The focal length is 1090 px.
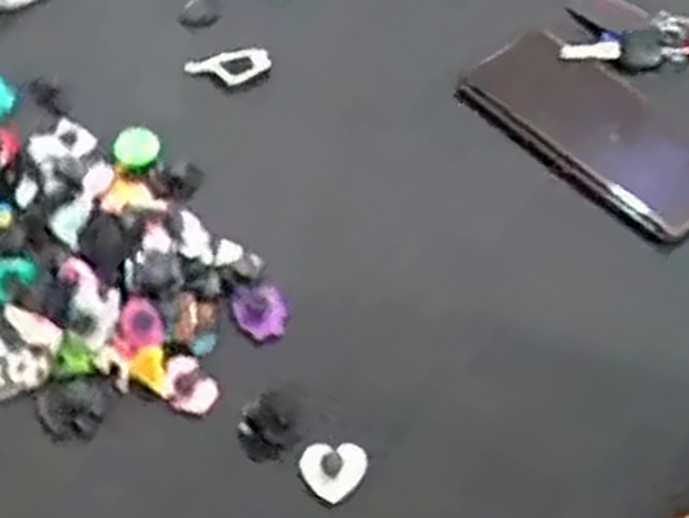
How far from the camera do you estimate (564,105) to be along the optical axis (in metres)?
0.654

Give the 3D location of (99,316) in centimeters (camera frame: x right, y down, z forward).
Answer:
(-11.8, 2.8, 53.2)

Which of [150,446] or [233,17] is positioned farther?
[233,17]

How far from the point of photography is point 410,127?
64.4 centimetres

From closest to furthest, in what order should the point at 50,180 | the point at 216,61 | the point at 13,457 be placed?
the point at 13,457 < the point at 50,180 < the point at 216,61

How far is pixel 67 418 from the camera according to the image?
508mm

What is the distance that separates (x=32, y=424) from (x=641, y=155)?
1.240 ft

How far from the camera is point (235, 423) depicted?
51.0cm

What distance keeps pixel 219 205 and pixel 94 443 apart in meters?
0.160

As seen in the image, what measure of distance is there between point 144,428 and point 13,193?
0.160m

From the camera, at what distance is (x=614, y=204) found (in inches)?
23.97

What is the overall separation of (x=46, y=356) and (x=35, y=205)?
0.099 metres

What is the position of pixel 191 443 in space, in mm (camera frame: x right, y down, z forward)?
(-71, 86, 512)

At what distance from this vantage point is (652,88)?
2.119ft

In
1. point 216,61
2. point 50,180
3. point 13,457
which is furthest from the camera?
point 216,61

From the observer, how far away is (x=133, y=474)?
0.505m

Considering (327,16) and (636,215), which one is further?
(327,16)

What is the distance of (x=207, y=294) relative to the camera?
1.806 feet

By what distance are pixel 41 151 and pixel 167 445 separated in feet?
0.625

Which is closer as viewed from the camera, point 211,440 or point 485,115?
point 211,440

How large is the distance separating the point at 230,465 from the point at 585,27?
0.348 metres

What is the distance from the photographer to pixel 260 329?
538mm

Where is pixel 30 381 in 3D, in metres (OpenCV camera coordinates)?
(-0.147, 0.057, 0.516)
